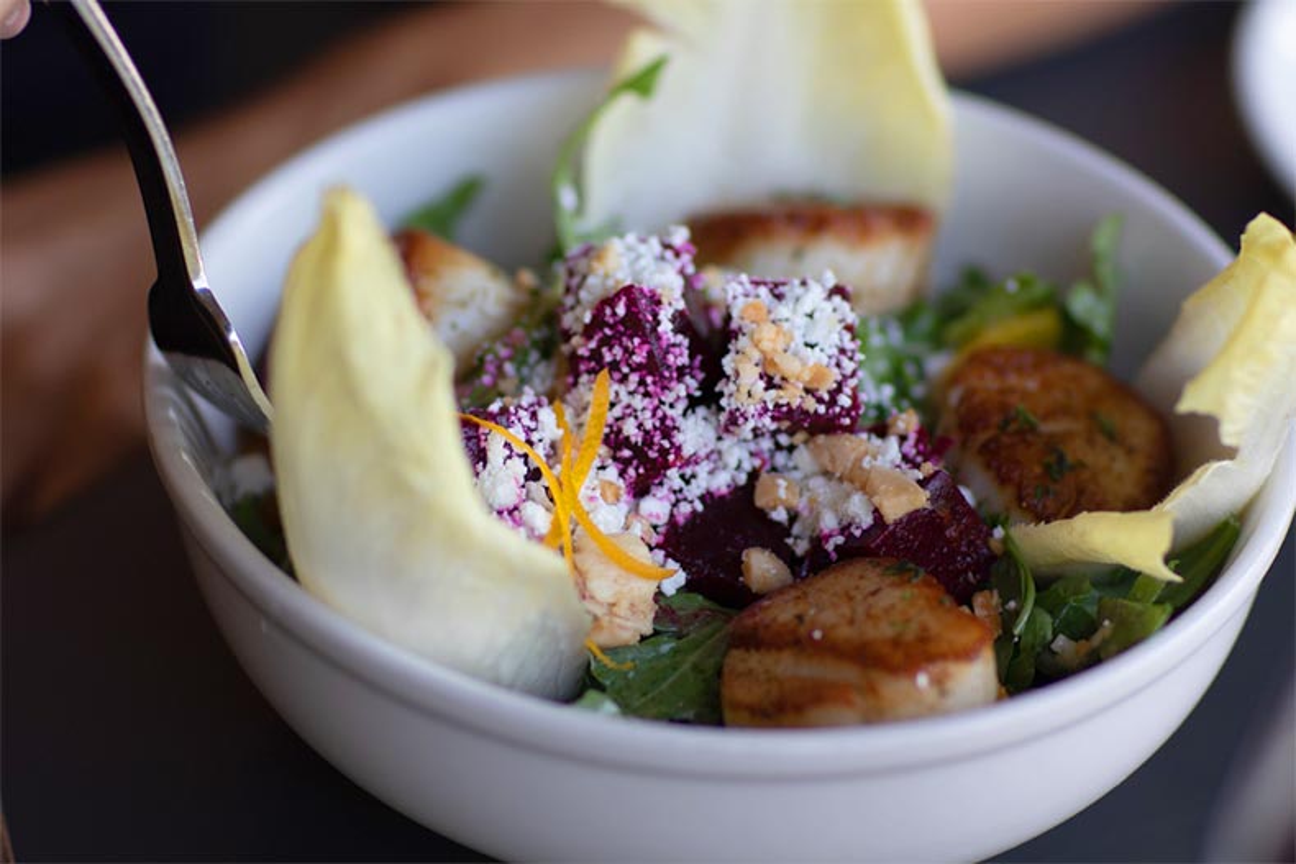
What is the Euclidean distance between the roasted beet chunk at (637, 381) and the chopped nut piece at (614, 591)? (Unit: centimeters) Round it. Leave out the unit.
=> 4
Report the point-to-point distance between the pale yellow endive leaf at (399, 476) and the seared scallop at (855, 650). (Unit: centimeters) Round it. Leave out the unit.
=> 7
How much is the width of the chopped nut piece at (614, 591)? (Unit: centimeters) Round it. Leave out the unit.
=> 1
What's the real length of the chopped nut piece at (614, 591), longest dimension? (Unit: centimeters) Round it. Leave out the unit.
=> 2
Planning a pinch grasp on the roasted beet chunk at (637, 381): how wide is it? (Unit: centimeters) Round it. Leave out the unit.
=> 2
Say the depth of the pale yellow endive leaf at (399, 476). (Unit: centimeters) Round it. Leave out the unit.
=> 28
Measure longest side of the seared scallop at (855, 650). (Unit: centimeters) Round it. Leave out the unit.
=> 4
